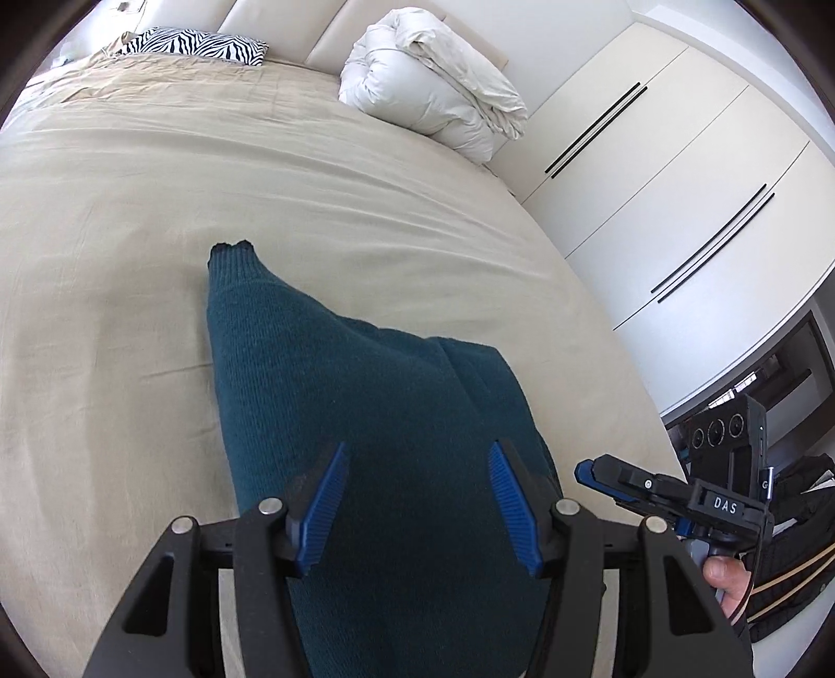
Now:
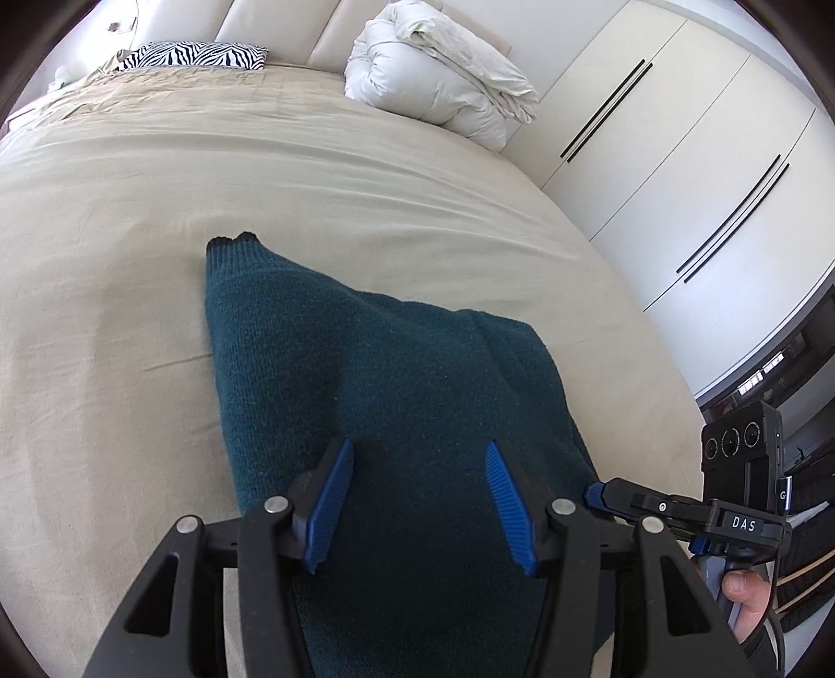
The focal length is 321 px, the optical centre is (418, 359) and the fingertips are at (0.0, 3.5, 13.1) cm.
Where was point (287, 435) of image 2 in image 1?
[281, 441]
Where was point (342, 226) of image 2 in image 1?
[326, 242]
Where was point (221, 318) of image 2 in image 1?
[220, 328]
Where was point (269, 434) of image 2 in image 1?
[263, 440]
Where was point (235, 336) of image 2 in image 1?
[233, 348]
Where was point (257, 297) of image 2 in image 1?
[255, 307]
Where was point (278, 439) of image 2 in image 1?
[272, 445]
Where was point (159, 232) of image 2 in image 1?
[157, 240]
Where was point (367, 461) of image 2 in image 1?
[358, 466]
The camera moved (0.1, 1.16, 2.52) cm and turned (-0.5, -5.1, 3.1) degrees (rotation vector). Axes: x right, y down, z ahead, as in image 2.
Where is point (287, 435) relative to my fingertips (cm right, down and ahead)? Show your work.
Match in image 1: (281, 441)
Lens distortion: too large to triangulate
Estimated depth ≈ 11.4 cm
Right of the camera ≈ -5.0 cm
Down from the camera ≈ 2.9 cm
From the fingertips = (right, down, depth) − fingertips = (-5.0, 2.9, 11.4) − (0.0, 3.5, 13.1) = (-5.0, -0.6, -1.7) cm
Would closing now pinch that exact spot? no
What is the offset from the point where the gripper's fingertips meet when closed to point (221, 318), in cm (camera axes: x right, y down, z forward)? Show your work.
Match in image 1: (220, 328)
Lens distortion: large, but it mostly cancels out here
Corrected for the turn = (220, 328) rotated by (0.5, 5.1, -3.1) degrees = (256, 336)
Disparity in x = 256 − 221 = 35 px
Pixels from centre = 256 − 418 = -162 px
Depth = (focal length × move right − pixels from centre × move ahead) ÷ disparity = (321 × 0.1 − (-162) × 2.52) ÷ 35 = (32.1 − (-408.24)) ÷ 35 = 440.34 ÷ 35 = 12.6 cm
Right of the camera ≈ -9.0 cm
Down from the camera ≈ -1.9 cm
From the fingertips = (right, down, depth) − fingertips = (-9.0, -1.9, 12.6) − (0.0, 3.5, 13.1) = (-9.0, -5.4, -0.5) cm
Would closing now pinch that exact spot? no
